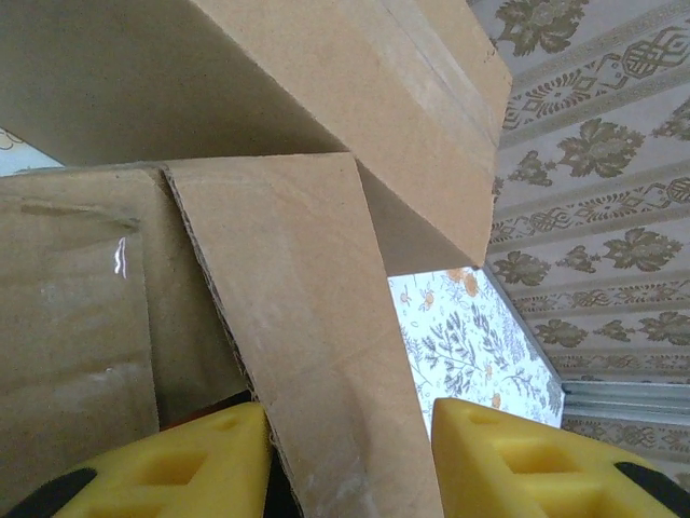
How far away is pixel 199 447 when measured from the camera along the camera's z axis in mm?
71

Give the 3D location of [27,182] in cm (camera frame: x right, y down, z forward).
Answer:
(-5.9, -1.4, 7.7)

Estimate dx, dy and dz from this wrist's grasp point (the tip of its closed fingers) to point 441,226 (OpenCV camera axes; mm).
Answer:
(38, -49, 84)

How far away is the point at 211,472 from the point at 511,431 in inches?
2.03

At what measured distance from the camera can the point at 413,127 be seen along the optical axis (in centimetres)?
17.2

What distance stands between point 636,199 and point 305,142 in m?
0.420

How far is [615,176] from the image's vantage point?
422 mm

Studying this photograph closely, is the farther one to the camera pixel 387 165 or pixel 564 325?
pixel 564 325

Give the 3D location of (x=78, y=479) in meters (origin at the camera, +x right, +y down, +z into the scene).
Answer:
(-0.041, 0.033, 0.063)

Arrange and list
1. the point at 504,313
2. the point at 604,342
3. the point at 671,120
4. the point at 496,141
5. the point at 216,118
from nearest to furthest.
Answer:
the point at 216,118 → the point at 496,141 → the point at 671,120 → the point at 504,313 → the point at 604,342

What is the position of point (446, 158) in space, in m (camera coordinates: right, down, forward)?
(0.044, -0.044, 0.186)

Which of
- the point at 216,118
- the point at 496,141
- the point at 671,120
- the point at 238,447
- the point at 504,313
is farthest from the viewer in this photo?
the point at 504,313

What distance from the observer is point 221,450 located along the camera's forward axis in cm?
7.0

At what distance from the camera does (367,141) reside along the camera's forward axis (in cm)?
15.2

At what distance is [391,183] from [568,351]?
61.2 cm

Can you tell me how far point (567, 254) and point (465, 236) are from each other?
1.286ft

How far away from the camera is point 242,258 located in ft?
0.311

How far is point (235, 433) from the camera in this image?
0.075m

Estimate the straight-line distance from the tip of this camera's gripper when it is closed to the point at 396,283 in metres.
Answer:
0.319

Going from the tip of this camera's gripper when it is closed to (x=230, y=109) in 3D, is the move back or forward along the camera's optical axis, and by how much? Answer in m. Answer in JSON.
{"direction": "forward", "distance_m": 0.054}

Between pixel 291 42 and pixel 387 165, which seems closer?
pixel 291 42

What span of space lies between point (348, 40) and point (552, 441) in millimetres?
141

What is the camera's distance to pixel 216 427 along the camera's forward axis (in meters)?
0.078

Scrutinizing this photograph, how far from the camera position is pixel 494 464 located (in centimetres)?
6.6

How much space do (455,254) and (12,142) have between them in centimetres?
22.7

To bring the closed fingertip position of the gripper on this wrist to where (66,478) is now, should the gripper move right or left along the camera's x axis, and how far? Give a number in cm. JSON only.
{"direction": "left", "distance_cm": 4.4}

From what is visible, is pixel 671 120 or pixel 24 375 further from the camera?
pixel 671 120
